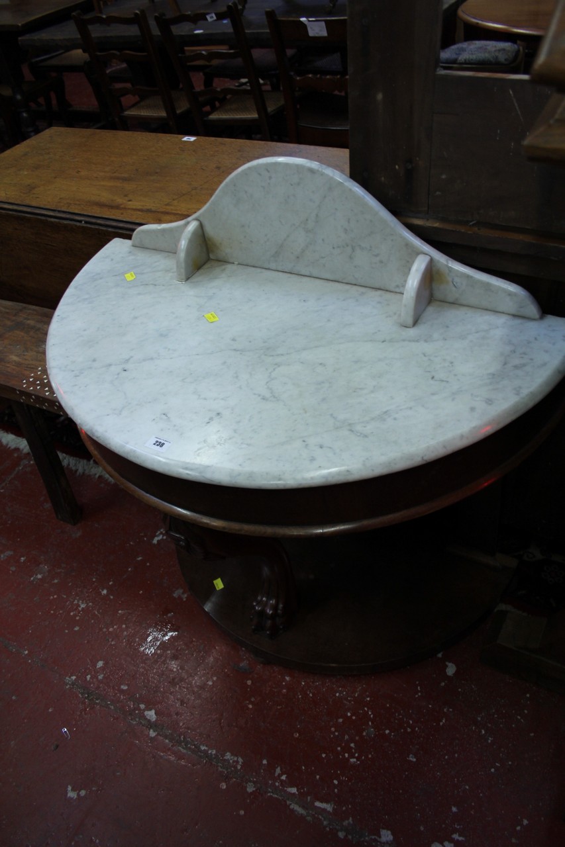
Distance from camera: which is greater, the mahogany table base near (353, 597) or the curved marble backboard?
The mahogany table base
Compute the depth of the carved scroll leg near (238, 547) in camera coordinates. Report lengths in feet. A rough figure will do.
6 feet
